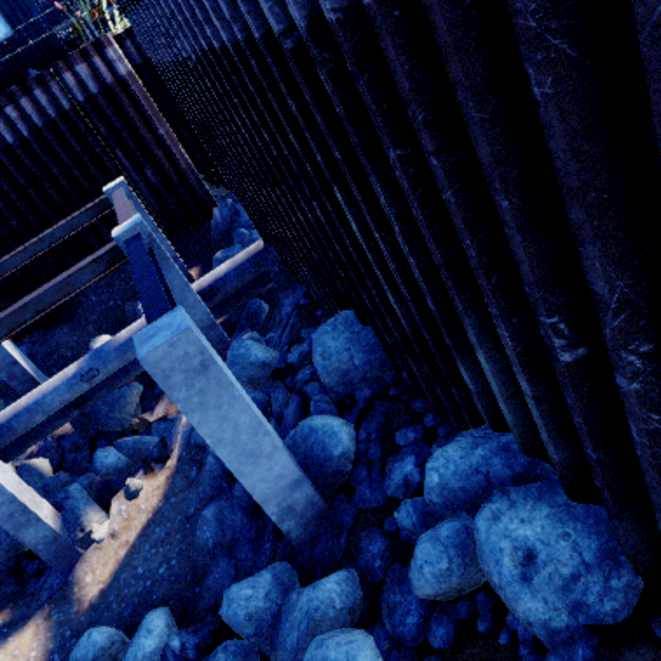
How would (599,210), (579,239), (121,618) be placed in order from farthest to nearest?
(121,618) → (579,239) → (599,210)

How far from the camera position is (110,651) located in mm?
7938

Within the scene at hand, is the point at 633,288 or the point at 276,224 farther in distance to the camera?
the point at 276,224

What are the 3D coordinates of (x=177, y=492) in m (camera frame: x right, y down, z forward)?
(-2.78, 2.89, 10.23)

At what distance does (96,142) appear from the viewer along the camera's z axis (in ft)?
57.2

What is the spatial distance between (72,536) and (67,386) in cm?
312

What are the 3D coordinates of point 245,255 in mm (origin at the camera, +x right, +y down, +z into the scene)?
(-2023, -1800, 12989)

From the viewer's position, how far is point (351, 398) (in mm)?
8164

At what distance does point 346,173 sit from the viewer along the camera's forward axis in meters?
4.52

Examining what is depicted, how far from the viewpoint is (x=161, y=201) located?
1902 cm

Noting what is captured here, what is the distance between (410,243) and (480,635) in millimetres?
3432

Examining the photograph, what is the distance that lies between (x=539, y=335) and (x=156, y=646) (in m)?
6.80

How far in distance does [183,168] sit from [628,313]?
18300mm

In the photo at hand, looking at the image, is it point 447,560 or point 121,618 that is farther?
point 121,618

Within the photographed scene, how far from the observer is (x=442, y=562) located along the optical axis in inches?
206

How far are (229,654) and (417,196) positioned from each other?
6.24m

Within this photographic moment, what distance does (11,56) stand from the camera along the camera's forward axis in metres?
17.5

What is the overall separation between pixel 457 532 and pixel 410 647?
50.5 inches

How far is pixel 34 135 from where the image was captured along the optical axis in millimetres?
16690

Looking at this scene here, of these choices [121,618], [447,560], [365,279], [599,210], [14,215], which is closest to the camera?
[599,210]

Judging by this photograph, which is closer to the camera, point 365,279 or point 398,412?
point 365,279

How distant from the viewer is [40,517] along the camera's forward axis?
1119 centimetres

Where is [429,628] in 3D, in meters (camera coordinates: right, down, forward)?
(0.92, 2.77, 5.51)
